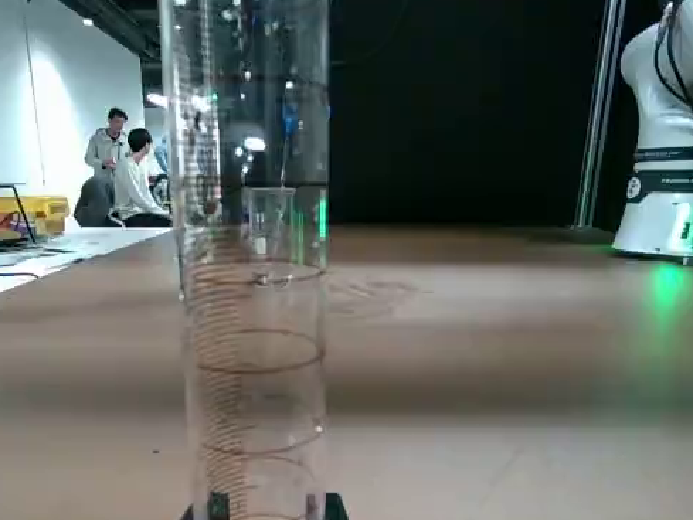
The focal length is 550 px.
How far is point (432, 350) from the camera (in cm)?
44.3
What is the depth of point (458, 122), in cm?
155.5
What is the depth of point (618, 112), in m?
1.53
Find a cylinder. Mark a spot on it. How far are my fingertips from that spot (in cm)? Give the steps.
Where the fingertips would meet: at (270, 519), depth ≈ 15.6 cm
Cylinder: at (245, 55), depth ≈ 9.6 cm
Ahead = object depth - fingertip depth = 9.6 - 15.6 = -6.0 cm
Right of the fingertips ≈ -0.1 cm
Down from the fingertips ≈ -10.1 cm
Straight-line distance = sqrt(ahead^2 + right^2 + down^2) = sqrt((-6.0)^2 + (-0.1)^2 + (-10.1)^2) = 11.7 cm
